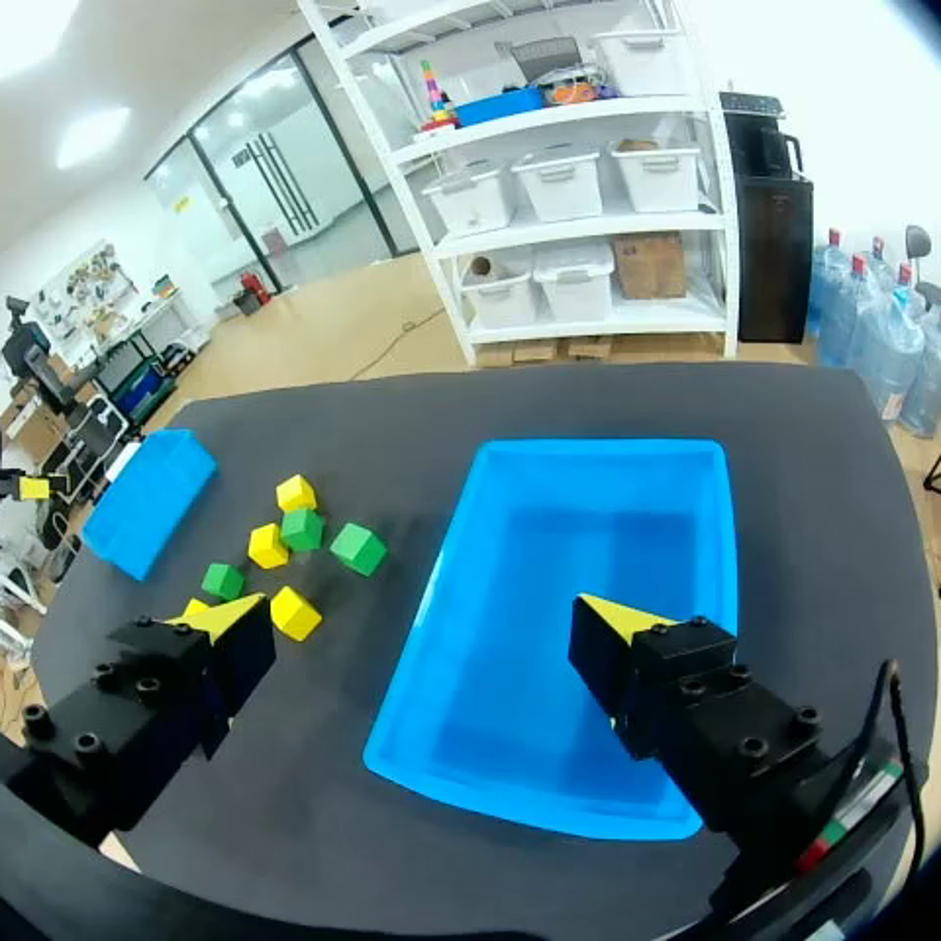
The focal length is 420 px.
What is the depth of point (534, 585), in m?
0.281
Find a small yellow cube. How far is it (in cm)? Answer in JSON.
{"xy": [295, 495], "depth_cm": 40.9}
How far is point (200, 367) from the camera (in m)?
3.555
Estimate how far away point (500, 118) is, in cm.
98.2
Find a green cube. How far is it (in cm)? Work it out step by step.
Pixel: (355, 544)
Edge pixels: (339, 535), (380, 562)
Span in the image = √((380 - 339)² + (562 - 535)²) = 49 px
Real span ≈ 4.1 cm
Depth = focal length × real span / span in the image = 420 × 4.1 / 49 = 35.1 cm
